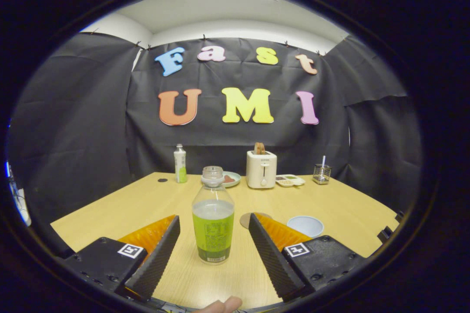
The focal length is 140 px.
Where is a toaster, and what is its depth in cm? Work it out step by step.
Position in the image: (261, 163)
Edge pixels: (246, 169), (276, 170)
Apparent span = sqrt((276 - 246)**2 + (170 - 169)**2) = 30 px
Real span ~ 13.5 cm
Depth = focal length * real span / apparent span = 140 * 13.5 / 30 = 63.0 cm
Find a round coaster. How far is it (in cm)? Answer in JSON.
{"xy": [245, 218], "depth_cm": 36.4}
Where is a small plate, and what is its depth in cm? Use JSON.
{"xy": [234, 175], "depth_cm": 76.3}
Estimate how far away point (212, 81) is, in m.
0.884
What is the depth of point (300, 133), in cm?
85.6
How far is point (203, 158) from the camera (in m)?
0.927
